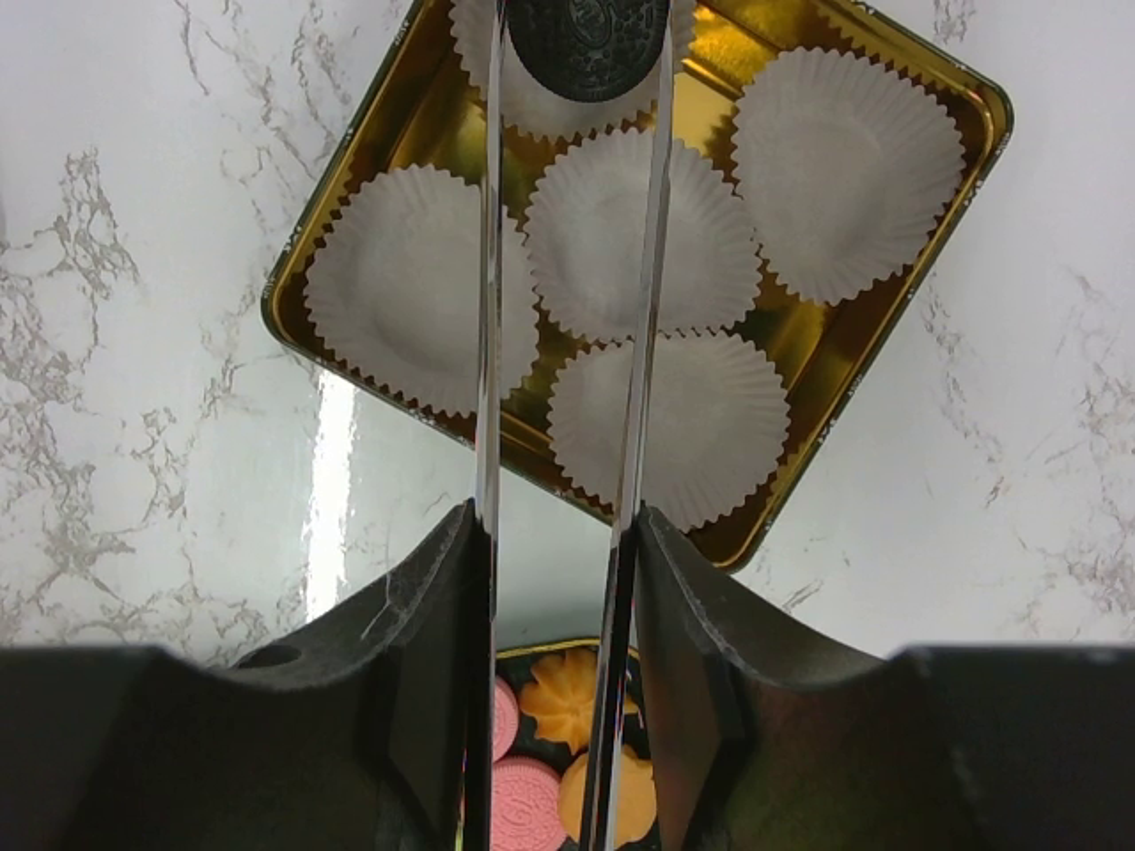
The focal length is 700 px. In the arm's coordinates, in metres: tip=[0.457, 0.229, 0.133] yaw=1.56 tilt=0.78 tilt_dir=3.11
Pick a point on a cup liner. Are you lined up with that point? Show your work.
Cup liner: pixel (392, 293)
Where the gripper would land, going straight down: (553, 474)
Gap right in the picture ≈ -0.052 m
Gap up in the picture ≈ 0.057 m
Picture right, in the arm's axes = (cos(yaw), sin(yaw)) = (cos(1.56), sin(1.56)) = (0.011, 1.000)
Picture up, in the arm's axes = (-sin(yaw), cos(yaw)) = (-1.000, 0.011)
Move = gap right * picture right + gap up * picture up = -0.052 * (0.011, 1.000) + 0.057 * (-1.000, 0.011) = (-0.058, -0.051) m
Target = tip + move = (0.457, 0.229) + (-0.058, -0.051) = (0.399, 0.178) m
Distance to move = sqrt((-0.058)^2 + (-0.051)^2) = 0.077 m
Lined up (within 0.02 m)? 0.077 >= 0.02, so no
